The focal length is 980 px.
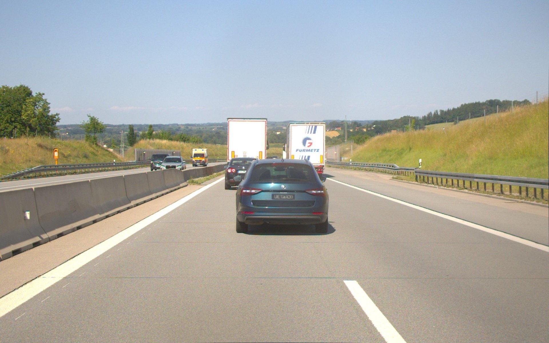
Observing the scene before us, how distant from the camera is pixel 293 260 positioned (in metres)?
14.3

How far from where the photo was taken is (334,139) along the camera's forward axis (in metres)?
68.7

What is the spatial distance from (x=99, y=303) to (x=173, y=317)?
123 centimetres

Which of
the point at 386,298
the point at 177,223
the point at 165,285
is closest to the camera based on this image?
the point at 386,298

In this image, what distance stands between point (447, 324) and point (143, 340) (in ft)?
9.19

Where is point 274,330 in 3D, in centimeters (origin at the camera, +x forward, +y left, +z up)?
(863, -2, -142)

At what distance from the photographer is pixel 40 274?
12688mm

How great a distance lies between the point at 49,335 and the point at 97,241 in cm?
916

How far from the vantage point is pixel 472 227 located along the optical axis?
21207mm

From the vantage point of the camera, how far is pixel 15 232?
51.2ft

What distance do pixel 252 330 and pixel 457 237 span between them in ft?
35.1

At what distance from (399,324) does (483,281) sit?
3.50 meters

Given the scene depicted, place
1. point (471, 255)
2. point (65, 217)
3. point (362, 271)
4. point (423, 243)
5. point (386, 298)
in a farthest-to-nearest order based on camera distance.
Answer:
1. point (65, 217)
2. point (423, 243)
3. point (471, 255)
4. point (362, 271)
5. point (386, 298)

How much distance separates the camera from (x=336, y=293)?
11.1 metres

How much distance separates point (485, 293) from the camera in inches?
438

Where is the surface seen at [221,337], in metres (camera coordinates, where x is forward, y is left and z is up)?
(8.28, 0.43, -1.43)

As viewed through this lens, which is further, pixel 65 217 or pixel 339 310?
pixel 65 217

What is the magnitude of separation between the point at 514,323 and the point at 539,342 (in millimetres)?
1007

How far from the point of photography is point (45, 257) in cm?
1500

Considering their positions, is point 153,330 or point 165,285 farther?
point 165,285

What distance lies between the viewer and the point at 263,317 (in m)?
9.20

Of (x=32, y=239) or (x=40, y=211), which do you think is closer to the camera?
(x=32, y=239)

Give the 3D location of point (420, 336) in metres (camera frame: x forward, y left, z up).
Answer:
(8.35, -1.26, -1.43)
